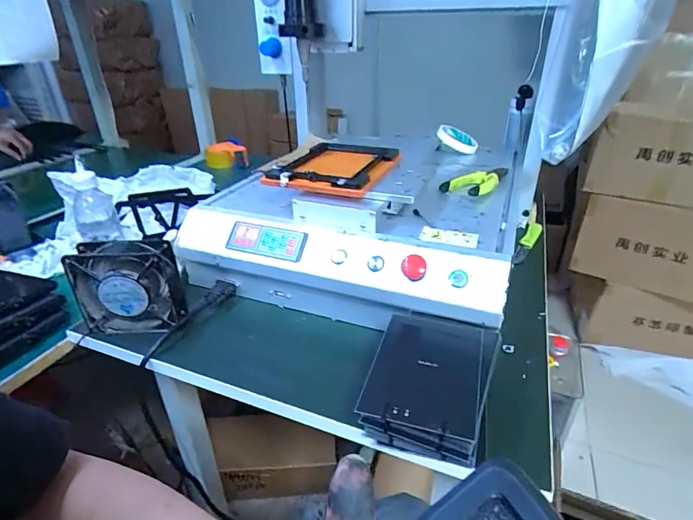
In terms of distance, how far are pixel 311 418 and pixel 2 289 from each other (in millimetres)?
572

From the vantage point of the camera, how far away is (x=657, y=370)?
57.46 inches

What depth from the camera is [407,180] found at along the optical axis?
23.25 inches

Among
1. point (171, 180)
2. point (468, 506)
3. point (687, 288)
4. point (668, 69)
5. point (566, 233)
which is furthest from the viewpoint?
point (566, 233)

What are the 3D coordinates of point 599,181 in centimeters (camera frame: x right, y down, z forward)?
(82.6, -25.7, 132.5)

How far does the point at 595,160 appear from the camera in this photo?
50.19 inches

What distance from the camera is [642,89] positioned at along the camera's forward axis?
1.060 meters

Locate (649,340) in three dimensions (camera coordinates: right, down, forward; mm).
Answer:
(1113, 294, 1492)

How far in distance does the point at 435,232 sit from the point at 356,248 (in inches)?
4.20

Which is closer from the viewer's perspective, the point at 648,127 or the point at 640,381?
the point at 648,127

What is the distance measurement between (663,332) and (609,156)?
27.18 inches

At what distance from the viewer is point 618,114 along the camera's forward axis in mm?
1139

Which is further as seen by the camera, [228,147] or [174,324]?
[228,147]

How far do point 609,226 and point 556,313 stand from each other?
54.4 cm

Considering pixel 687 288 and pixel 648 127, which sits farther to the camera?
pixel 687 288

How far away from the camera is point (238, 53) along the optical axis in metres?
1.057

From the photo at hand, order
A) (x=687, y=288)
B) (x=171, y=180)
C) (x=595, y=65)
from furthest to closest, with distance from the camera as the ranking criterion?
(x=687, y=288)
(x=171, y=180)
(x=595, y=65)

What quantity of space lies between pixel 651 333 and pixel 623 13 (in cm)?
130.5

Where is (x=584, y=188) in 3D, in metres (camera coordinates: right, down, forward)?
(0.795, -0.237, 1.353)

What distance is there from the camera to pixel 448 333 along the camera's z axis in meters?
0.483

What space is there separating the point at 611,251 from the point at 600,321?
0.301m

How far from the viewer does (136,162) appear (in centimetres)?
151.7

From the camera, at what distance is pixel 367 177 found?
555mm
